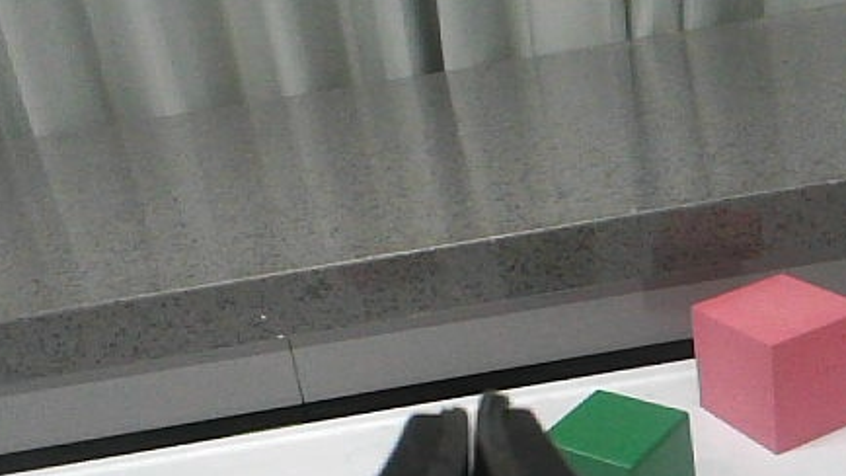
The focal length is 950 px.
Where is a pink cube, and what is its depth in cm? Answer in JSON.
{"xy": [782, 344], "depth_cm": 44.7}
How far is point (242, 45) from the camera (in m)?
1.134
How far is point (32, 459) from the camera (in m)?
0.575
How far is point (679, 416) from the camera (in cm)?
41.8
